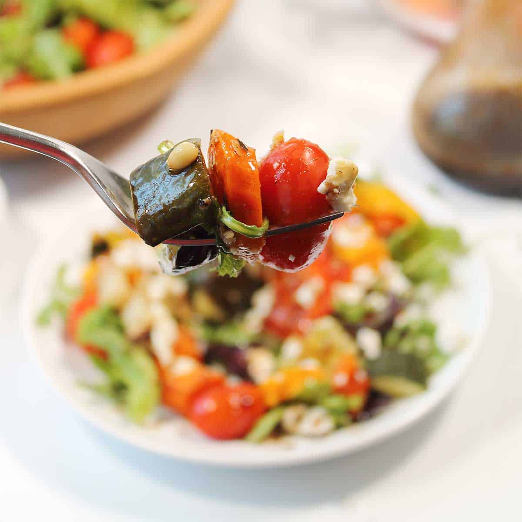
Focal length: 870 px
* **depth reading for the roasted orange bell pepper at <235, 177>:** 23 centimeters
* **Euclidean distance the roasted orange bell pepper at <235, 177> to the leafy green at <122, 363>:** 13 centimeters
